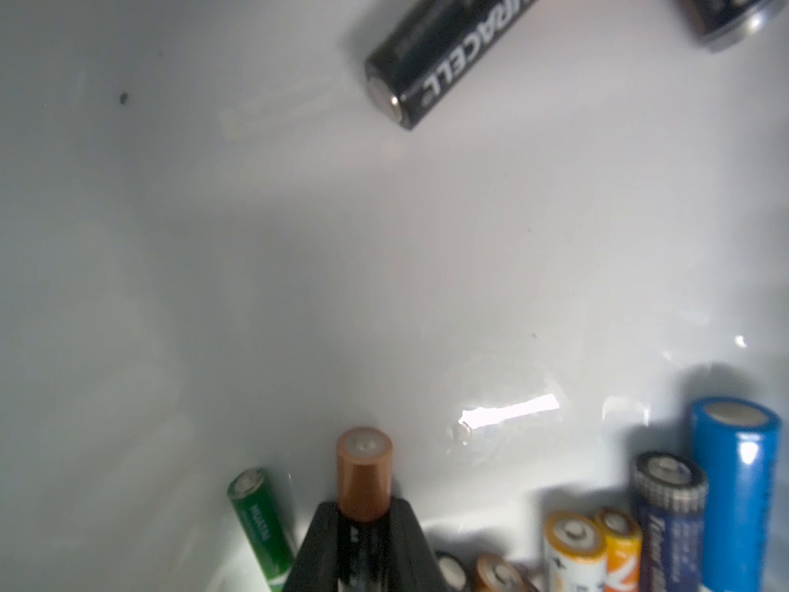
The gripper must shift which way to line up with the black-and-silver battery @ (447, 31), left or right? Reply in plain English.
To line up with the black-and-silver battery @ (447, 31), the gripper must shift right.
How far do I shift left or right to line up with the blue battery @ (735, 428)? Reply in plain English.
Seen from the wrist camera, the blue battery @ (735, 428) is offset from the fingertips by 8.5 cm to the right.
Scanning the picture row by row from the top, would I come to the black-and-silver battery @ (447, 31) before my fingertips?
Yes.
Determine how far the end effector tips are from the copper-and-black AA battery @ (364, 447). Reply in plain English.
The gap between the jaw tips and the copper-and-black AA battery @ (364, 447) is about 2.3 cm.
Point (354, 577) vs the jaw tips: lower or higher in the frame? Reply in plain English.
In the frame, point (354, 577) appears lower than the jaw tips.
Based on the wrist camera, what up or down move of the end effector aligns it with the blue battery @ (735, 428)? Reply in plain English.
To line the gripper up with the blue battery @ (735, 428) in its own frame, it must move 3.2 cm up.
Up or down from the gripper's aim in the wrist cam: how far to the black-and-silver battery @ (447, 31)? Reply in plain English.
The up/down offset of the black-and-silver battery @ (447, 31) from the tool axis, in the end effector's frame, is 10.2 cm up.
